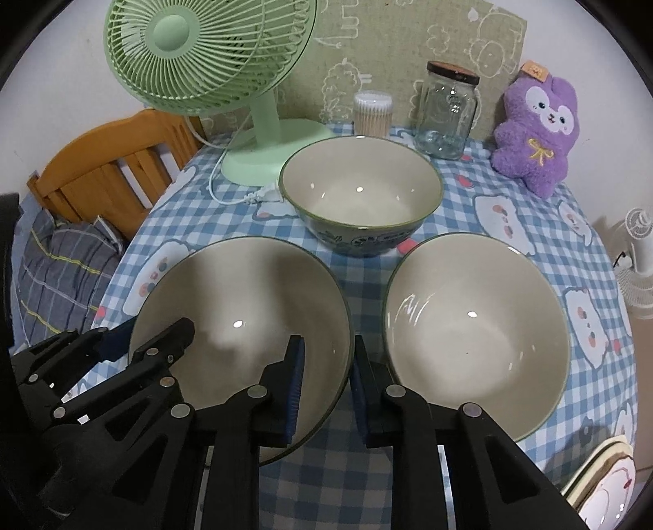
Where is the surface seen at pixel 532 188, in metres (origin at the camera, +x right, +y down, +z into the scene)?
(0.322, -0.142, 0.271)

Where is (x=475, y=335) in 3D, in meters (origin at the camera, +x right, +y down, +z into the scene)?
(0.107, 0.039, 0.153)

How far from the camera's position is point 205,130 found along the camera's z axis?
15.41 inches

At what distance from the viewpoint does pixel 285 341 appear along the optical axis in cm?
15.7

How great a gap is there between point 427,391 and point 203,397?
5.58 inches

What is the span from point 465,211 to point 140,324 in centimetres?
31.7

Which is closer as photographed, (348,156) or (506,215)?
(348,156)

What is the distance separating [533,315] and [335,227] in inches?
5.78

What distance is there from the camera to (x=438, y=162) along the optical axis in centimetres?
30.2

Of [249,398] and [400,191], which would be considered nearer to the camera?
[249,398]

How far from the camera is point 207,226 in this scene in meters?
0.25

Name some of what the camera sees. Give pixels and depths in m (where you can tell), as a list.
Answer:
- purple plush toy [535,135]
- cotton swab box [374,112]: 0.279 m
- green fan [212,61]
- glass jar [447,116]

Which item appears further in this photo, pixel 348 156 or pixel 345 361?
pixel 348 156

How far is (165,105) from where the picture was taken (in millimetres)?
169

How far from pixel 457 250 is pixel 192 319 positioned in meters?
0.18

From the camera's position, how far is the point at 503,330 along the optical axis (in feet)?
0.47

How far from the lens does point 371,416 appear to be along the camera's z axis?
0.07 metres

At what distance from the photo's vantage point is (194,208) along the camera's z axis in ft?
0.89
